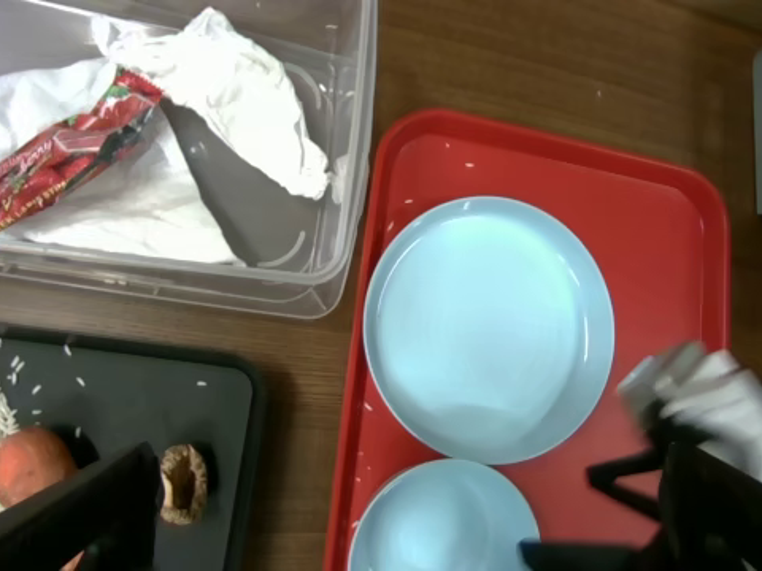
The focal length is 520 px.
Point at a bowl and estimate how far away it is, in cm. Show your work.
Location: (448, 521)
Edge pixels: (364, 515), (532, 515)
Span in pixels = 532 - 364 = 168 px
Real span ≈ 10.8 cm
Distance from the camera = focal length * real span / span in pixels = 520 * 10.8 / 168 = 33.4 cm
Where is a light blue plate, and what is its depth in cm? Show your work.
Location: (489, 327)
Edge pixels: (488, 197), (488, 463)
Span in pixels = 463 - 197 = 266 px
Real span ≈ 18.5 cm
Distance from the camera = focal length * real span / span in pixels = 520 * 18.5 / 266 = 36.2 cm
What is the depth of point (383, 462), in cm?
34.4
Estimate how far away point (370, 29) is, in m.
0.27
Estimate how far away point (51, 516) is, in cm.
6.7
